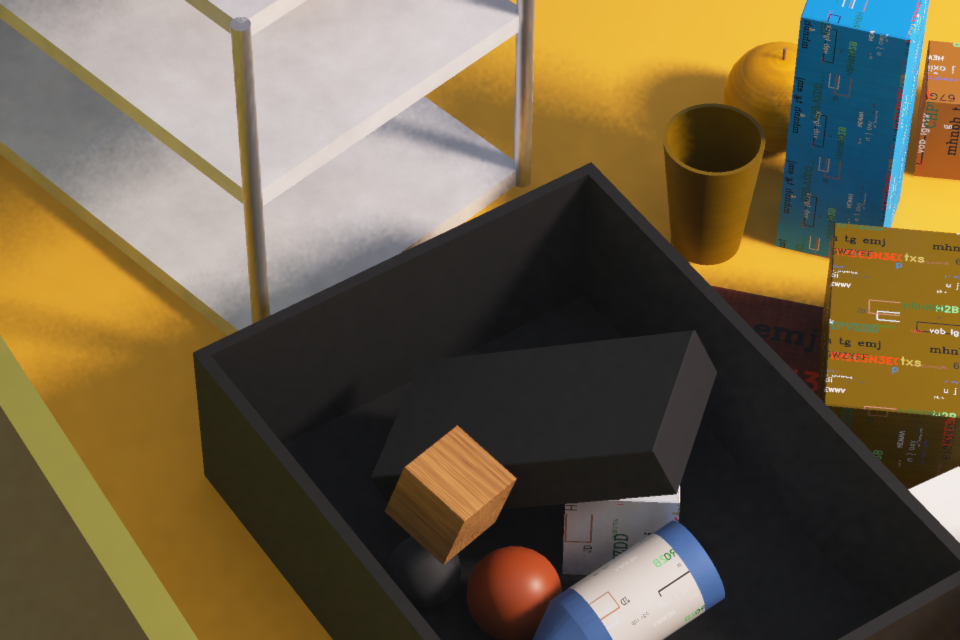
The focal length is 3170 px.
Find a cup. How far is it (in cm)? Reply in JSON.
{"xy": [710, 179], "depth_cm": 209.4}
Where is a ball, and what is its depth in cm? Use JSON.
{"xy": [512, 592], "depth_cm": 191.2}
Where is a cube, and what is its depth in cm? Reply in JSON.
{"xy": [450, 494], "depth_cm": 187.0}
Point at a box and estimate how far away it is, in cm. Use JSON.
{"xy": [849, 117], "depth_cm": 207.2}
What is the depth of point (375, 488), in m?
2.033
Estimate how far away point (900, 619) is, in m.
1.821
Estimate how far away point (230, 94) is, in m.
2.049
